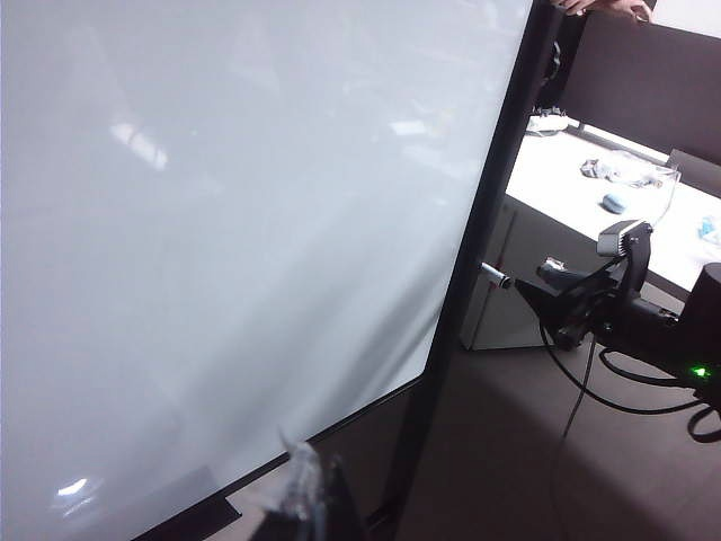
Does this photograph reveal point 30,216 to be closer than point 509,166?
Yes

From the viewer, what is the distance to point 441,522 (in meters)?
1.319

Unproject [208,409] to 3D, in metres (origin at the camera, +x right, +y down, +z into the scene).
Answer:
(-0.145, 0.124, 0.462)

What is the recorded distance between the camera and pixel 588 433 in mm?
1647

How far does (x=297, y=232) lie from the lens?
0.426 metres

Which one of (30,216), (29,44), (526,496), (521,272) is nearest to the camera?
(29,44)

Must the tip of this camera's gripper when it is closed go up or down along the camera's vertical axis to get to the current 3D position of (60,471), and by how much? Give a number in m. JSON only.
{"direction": "down", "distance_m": 0.112}

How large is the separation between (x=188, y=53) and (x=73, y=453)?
0.988ft

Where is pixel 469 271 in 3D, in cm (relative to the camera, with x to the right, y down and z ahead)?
(12.4, -0.1, 63.9)

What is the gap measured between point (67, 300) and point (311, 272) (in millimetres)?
197

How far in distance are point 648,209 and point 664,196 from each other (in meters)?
0.136

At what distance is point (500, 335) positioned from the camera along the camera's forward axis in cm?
192.1

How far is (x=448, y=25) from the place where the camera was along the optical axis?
423 mm

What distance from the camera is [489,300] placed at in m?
1.806

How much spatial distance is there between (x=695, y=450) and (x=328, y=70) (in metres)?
1.816

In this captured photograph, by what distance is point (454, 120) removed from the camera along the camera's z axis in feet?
1.606

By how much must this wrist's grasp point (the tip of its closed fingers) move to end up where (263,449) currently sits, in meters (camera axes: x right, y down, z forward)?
(-0.106, 0.153, 0.458)

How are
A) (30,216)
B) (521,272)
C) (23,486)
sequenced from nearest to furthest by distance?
(30,216), (23,486), (521,272)

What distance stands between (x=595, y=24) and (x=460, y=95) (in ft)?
5.238

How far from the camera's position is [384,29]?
381 mm

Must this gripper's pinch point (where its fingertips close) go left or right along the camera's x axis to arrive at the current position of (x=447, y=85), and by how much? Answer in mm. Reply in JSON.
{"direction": "right", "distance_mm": 79}

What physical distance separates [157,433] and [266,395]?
108 mm

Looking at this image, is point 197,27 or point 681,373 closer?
point 197,27

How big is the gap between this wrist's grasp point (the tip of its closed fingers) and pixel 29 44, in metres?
0.257

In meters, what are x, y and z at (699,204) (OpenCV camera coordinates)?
(0.847, -0.173, 1.323)

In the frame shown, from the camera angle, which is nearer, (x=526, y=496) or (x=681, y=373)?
(x=681, y=373)

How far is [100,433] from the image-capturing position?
0.394 m
